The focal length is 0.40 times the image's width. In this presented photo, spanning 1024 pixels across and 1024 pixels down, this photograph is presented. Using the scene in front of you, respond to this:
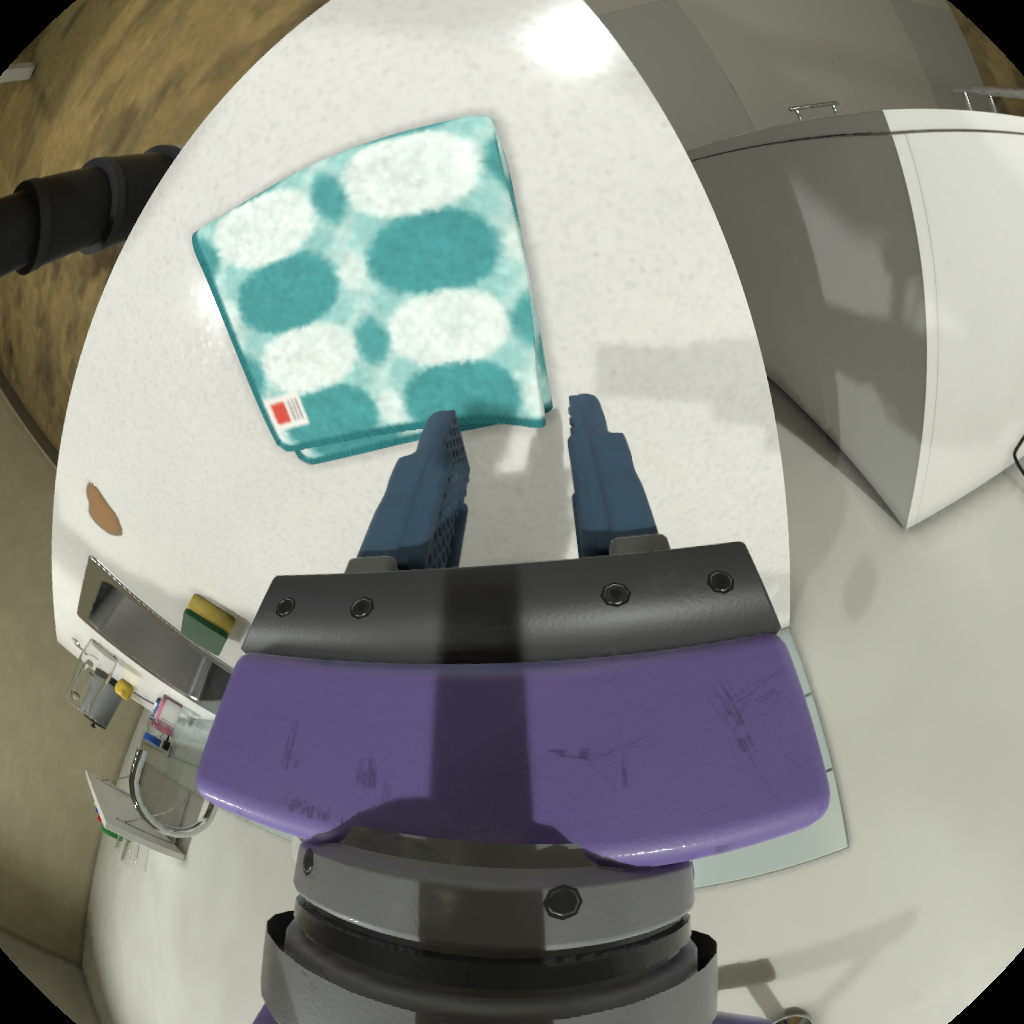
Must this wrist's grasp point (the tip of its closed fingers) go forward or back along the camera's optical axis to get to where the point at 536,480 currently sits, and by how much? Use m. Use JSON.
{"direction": "forward", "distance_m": 0.105}

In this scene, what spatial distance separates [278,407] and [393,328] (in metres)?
0.091

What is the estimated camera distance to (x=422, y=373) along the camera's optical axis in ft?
0.649

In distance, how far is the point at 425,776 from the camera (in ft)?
0.141

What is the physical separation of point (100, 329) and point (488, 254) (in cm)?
30.5

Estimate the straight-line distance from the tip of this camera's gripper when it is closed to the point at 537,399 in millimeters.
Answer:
48

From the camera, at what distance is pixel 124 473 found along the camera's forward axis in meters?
0.265

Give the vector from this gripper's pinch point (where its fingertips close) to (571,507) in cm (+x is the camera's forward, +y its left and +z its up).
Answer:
(11.9, -3.8, -2.6)

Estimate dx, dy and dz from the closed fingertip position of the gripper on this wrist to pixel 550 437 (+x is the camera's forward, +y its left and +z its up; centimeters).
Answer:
(8.4, -2.1, 1.4)

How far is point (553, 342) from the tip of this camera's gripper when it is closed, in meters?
0.076

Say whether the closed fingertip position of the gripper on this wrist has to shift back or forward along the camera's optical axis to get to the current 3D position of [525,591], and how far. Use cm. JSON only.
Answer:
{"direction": "back", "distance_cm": 8.6}

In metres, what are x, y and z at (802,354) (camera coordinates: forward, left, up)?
(0.465, -0.434, 0.235)

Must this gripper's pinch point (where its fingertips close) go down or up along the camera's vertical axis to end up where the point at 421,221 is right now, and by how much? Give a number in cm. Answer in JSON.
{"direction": "up", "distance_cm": 10.0}

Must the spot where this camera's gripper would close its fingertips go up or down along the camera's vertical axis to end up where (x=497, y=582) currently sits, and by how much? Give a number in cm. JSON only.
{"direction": "down", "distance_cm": 4.1}

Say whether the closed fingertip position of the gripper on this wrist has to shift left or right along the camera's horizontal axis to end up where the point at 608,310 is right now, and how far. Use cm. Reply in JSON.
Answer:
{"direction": "right", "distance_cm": 4.7}

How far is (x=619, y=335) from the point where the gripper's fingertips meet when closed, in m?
0.091

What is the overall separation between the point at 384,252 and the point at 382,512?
134mm

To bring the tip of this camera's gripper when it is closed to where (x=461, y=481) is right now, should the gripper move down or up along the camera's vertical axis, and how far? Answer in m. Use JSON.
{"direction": "down", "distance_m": 0.018}

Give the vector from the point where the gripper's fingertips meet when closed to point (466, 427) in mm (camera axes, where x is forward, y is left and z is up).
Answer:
(70, 27, 18)

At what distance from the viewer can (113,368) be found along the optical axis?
0.194m
